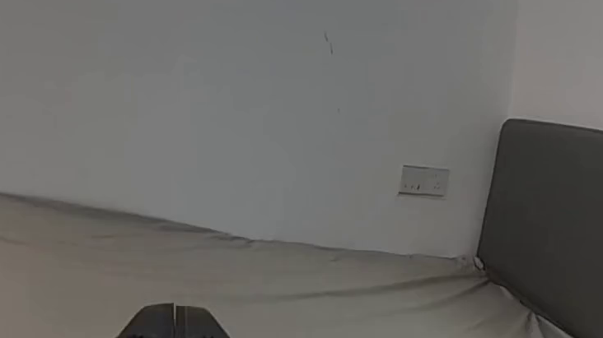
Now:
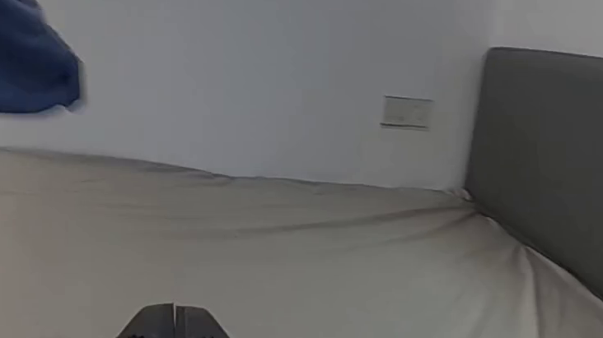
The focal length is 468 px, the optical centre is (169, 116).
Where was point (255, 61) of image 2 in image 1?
[277, 127]
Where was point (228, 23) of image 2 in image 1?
[252, 88]
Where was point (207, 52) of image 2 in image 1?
[229, 116]
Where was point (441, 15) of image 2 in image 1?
[459, 85]
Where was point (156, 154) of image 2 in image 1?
[173, 214]
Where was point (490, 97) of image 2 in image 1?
[504, 167]
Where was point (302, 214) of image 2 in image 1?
[318, 281]
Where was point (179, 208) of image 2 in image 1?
[198, 271]
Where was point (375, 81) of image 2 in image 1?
[392, 149]
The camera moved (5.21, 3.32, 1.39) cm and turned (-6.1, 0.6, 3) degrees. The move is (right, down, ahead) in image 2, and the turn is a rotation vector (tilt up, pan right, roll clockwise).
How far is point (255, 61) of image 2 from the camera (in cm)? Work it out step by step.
Match in image 1: (277, 127)
Lens distortion: small
With the camera's turn undone = (277, 127) rotated by (6.1, -0.6, -3) degrees = (271, 72)
Disparity in x = 271 - 255 = 16 px
Pixels from centre = 271 - 169 = 102 px
Depth = (focal length × move right - pixels from centre × move ahead) / disparity = (468 × 5.21 - 102 × 1.39) / 16 = (2438.28 - 141.78) / 16 = 2296.5 / 16 = 143.5 cm
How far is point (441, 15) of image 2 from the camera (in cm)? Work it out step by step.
Match in image 1: (459, 85)
Lens distortion: too large to triangulate
Estimated depth ≈ 133.5 cm
